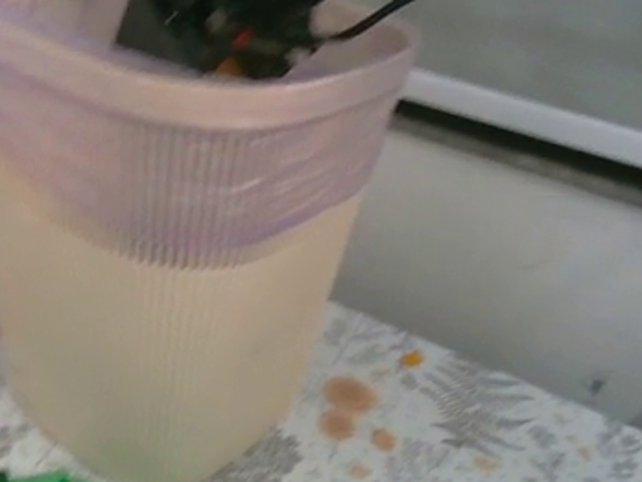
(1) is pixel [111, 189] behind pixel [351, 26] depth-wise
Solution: Nope.
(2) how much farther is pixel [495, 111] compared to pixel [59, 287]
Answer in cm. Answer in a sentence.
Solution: The distance from the camera to pixel [495, 111] minus the distance to pixel [59, 287] comes out to 30.7 cm.
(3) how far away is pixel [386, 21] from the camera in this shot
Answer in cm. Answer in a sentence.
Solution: The image puts pixel [386, 21] at a depth of 49.4 cm.
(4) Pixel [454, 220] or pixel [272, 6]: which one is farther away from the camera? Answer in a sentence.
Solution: Of the pair pixel [454, 220] and pixel [272, 6], the one farther out is pixel [454, 220].
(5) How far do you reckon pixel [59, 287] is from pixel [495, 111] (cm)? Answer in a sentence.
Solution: A straight line from pixel [59, 287] to pixel [495, 111] would be 46.5 cm long.
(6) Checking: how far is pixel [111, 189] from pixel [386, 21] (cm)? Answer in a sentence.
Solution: Pixel [386, 21] lies at a distance from pixel [111, 189] of about 22.7 cm.
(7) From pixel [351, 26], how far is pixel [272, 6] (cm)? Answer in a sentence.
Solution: The Euclidean distance from pixel [351, 26] to pixel [272, 6] measures 11.8 cm.
